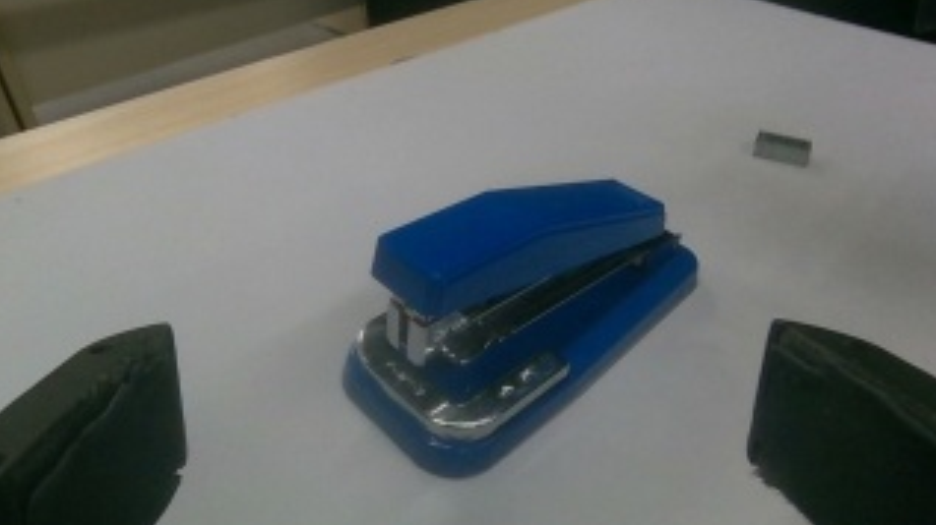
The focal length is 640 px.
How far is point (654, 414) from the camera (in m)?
0.20
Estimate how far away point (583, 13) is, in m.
0.45
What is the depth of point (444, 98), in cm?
35.1
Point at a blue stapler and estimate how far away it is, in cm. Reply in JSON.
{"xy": [532, 275], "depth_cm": 17.7}
